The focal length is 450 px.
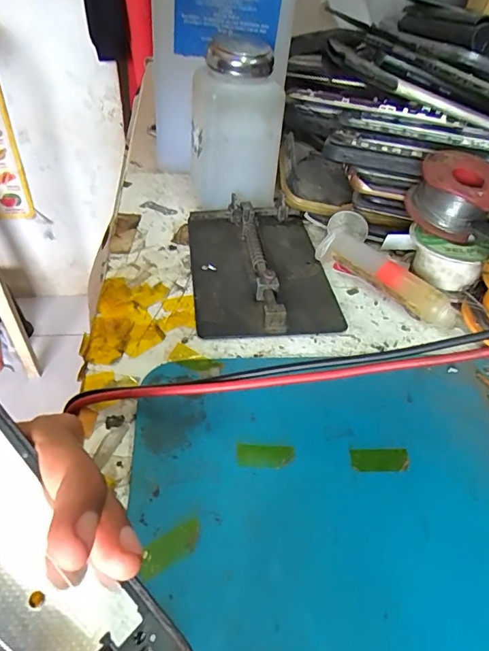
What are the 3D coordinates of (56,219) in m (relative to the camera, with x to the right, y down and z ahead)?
(-0.610, -0.345, 1.456)

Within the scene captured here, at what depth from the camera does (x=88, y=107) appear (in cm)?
124.1

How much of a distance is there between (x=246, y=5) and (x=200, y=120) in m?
0.086

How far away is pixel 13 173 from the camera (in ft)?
4.336

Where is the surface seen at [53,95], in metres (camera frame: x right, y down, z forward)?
(-0.512, -0.617, 1.196)

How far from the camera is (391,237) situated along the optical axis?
28.9cm

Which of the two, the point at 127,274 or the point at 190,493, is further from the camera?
the point at 127,274

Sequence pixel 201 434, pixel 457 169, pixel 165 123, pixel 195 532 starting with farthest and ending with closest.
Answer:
pixel 165 123
pixel 457 169
pixel 201 434
pixel 195 532

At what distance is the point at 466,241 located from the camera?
10.36 inches

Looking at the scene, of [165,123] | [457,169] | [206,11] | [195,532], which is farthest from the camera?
[165,123]

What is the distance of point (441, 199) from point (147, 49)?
1.143m

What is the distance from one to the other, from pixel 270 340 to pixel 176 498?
9.3 centimetres

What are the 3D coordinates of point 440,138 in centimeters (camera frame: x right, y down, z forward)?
(12.2, -11.6, 27.9)

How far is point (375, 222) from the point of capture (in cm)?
31.4

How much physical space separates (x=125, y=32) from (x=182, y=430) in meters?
1.262

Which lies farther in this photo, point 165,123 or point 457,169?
point 165,123

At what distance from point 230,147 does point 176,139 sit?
3.27 inches

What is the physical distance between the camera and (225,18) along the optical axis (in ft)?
0.973

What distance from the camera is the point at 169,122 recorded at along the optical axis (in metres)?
0.343

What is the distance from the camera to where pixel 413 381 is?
21.2 cm

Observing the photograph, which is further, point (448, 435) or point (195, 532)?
point (448, 435)

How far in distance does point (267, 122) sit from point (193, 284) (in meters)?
0.116

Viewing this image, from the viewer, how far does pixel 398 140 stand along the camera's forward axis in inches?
11.48
